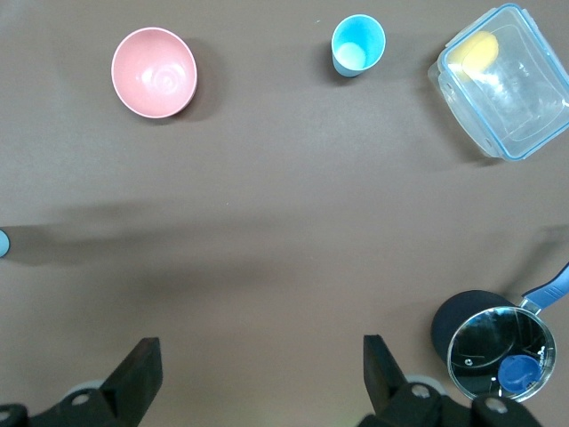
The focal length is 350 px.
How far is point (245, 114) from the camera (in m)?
0.582
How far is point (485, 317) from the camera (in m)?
0.555
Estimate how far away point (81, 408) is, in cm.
9.9
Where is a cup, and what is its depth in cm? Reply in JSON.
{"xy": [358, 37], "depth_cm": 54.4}
